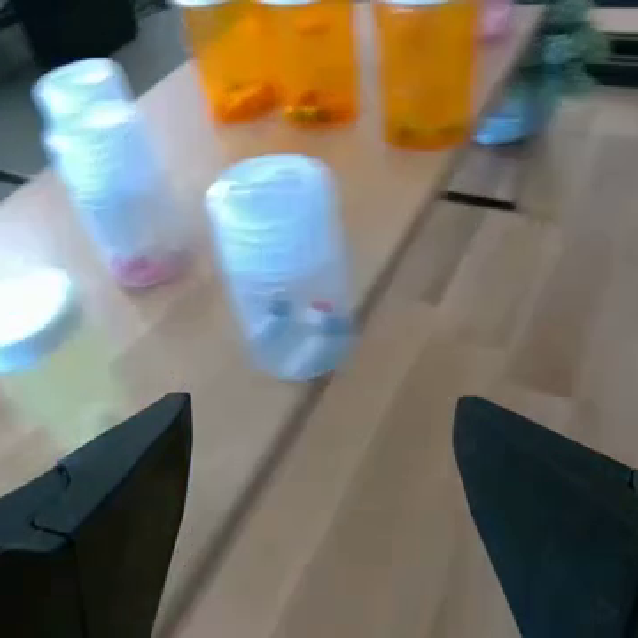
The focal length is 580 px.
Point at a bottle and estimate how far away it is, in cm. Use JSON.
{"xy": [272, 195], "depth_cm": 14.6}
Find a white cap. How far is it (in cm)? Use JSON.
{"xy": [16, 319], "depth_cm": 12.7}
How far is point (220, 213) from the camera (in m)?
0.147
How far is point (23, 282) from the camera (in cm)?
13.6
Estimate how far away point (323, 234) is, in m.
0.149
